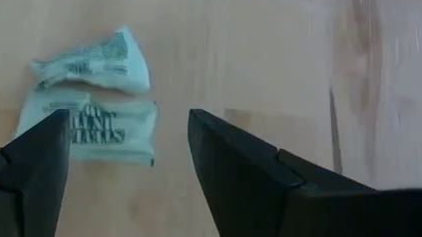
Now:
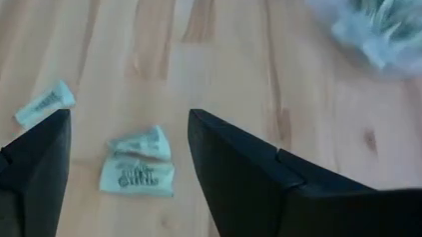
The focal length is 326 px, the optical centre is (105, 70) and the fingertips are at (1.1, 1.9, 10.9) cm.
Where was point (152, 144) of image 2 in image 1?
[113, 64]
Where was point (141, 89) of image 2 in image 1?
out of view
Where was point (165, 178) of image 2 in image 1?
[138, 129]
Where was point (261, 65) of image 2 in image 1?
out of view
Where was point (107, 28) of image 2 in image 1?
out of view
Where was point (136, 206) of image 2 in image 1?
[83, 181]
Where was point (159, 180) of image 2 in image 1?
[126, 133]
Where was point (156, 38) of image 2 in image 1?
out of view
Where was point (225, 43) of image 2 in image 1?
out of view
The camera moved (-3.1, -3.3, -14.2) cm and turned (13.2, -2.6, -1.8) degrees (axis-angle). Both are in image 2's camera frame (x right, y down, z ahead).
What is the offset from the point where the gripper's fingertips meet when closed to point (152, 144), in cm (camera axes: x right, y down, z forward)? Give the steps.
Same point in image 1: (113, 64)
Lens distortion: small
Corrected for the turn = (113, 64) rotated by (-13.2, 2.6, 1.8) degrees = (127, 141)
Disparity in x = 127 - 152 = -25 px
Pixels from centre = 127 - 105 = 22 px
Depth = (focal length × move right - pixels from centre × move ahead) / disparity = (326 × (-3.1) - 22 × (-14.2)) / (-25) = (-1010.6 - (-312.4)) / (-25) = -698.2 / (-25) = 27.9 cm
Right of the camera = (x - centre x) × depth / focal length = (152 - 105) × 27.9 / 326 = 4.0 cm
Down from the camera = (y - centre y) × depth / focal length = (144 - 70) × 27.9 / 326 = 6.3 cm
From the fingertips = (right, down, depth) - fingertips = (4.0, 6.3, 27.9) - (1.1, 1.9, 10.9) = (2.9, 4.4, 17.0) cm
If I closed now, would that point be between the fingertips? no
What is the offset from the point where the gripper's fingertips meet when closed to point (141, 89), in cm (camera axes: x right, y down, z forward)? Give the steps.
Same point in image 1: out of view, so can't triangulate
Estimated depth ≈ 32.0 cm
Right of the camera = (x - centre x) × depth / focal length = (141 - 105) × 32.0 / 326 = 3.5 cm
Down from the camera = (y - centre y) × depth / focal length = (89 - 70) × 32.0 / 326 = 1.9 cm
From the fingertips = (right, down, depth) - fingertips = (3.5, 1.9, 32.0) - (1.1, 1.9, 10.9) = (2.4, 0.0, 21.1) cm
If I closed now, would that point be between the fingertips? no
